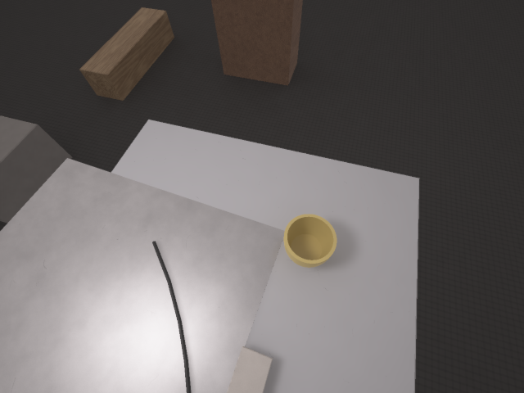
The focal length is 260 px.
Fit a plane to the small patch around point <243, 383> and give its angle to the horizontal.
0°
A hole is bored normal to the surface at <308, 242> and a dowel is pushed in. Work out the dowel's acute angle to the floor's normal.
0°
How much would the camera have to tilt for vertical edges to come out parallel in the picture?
60°
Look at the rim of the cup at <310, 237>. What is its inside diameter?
0.062 m
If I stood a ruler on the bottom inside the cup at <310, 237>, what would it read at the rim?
0.046 m
